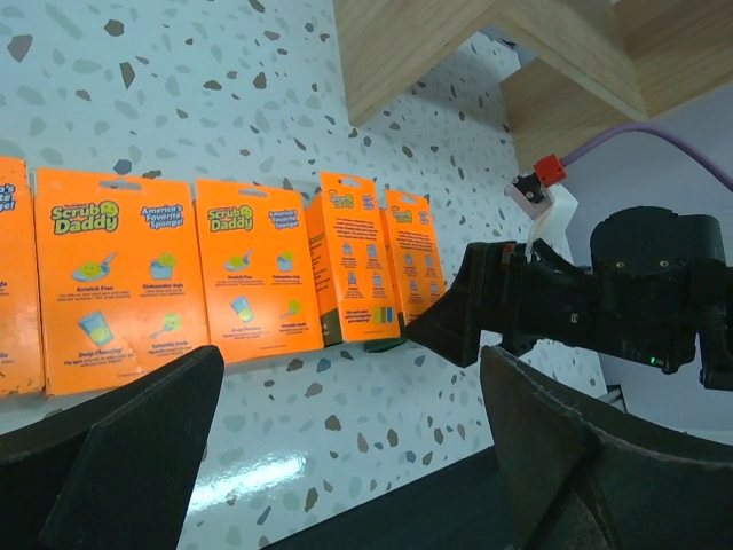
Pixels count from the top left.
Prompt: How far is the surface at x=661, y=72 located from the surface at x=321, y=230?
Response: 57.0 cm

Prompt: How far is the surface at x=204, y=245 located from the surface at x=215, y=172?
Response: 10.3 cm

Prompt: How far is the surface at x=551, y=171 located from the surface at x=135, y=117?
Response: 35.1 cm

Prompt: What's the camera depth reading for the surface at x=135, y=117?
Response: 38.6 cm

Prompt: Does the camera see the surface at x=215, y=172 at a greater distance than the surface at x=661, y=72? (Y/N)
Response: N

